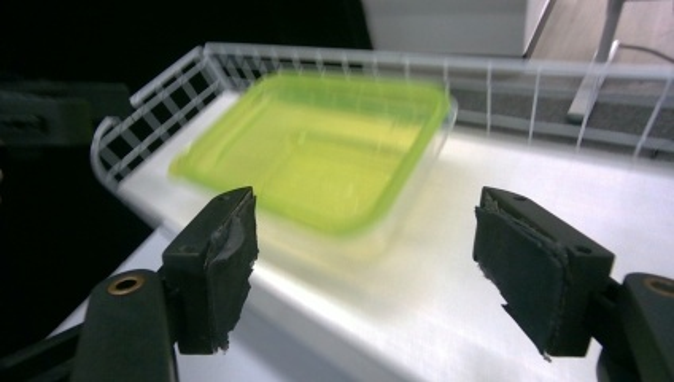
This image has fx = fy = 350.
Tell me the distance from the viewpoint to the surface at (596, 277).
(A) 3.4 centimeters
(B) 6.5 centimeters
B
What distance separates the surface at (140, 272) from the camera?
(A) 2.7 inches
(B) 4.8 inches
A
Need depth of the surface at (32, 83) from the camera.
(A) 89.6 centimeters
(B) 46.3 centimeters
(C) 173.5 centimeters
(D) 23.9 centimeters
D
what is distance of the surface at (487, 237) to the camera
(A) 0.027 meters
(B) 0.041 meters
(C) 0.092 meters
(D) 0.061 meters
C
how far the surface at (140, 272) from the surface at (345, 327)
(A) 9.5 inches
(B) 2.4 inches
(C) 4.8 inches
C
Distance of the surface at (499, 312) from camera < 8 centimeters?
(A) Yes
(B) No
B
